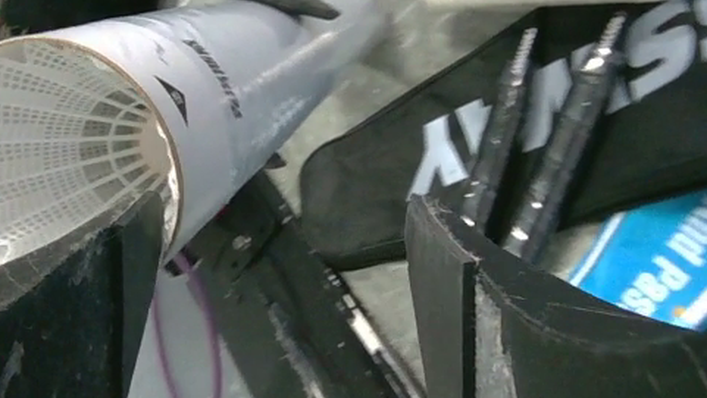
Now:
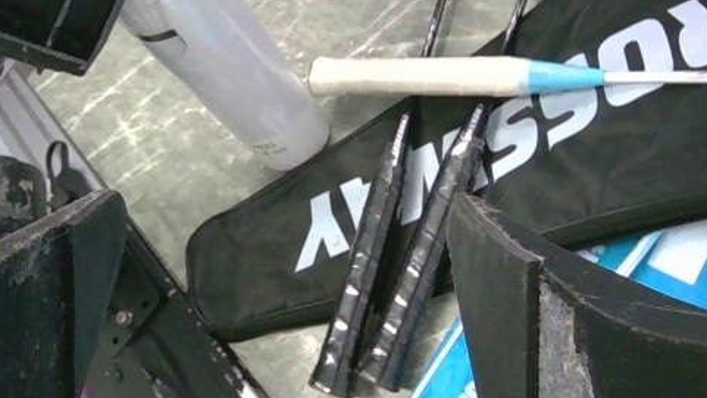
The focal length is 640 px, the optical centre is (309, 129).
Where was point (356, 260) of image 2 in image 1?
[471, 189]
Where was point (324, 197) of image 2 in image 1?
[438, 122]
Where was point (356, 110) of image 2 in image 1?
[478, 27]
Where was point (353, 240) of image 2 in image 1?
[470, 167]
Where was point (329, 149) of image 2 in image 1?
[446, 70]
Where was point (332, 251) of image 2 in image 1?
[448, 180]
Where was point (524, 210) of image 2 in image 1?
[672, 135]
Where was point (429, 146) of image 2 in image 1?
[559, 62]
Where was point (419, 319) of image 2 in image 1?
[541, 252]
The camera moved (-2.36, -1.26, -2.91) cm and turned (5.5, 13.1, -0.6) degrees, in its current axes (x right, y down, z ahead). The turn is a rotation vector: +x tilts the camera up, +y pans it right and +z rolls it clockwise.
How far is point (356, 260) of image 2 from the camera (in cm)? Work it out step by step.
Match in image 1: (471, 189)
Lens distortion: small
Without the rotation = (471, 189) rotated by (-5.5, -13.1, 0.6) degrees = (321, 250)
Disparity in x = 321 - 356 = -35 px
Pixels from centre = 321 - 309 = 12 px
Depth = (focal length * move right - pixels from centre * move ahead) / disparity = (640 * (-2.36) - 12 * (-2.91)) / (-35) = (-1510.4 - (-34.92)) / (-35) = -1475.48 / (-35) = 42.2 cm
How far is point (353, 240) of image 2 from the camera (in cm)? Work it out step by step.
Match in image 1: (470, 167)
Lens distortion: small
Without the rotation = (470, 167) rotated by (-5.5, -13.1, 0.6) degrees = (320, 228)
Disparity in x = 320 - 353 = -33 px
Pixels from centre = 320 - 309 = 11 px
Depth = (focal length * move right - pixels from centre * move ahead) / disparity = (640 * (-2.36) - 11 * (-2.91)) / (-33) = (-1510.4 - (-32.01)) / (-33) = -1478.39 / (-33) = 44.8 cm
